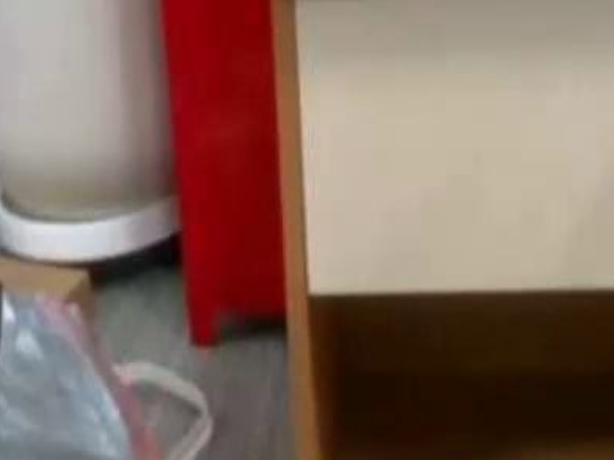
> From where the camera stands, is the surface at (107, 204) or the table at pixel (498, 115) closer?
the table at pixel (498, 115)
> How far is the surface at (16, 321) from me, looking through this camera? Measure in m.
0.727m
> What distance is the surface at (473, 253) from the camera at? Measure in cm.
44.8cm
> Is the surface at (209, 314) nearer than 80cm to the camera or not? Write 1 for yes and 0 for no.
0
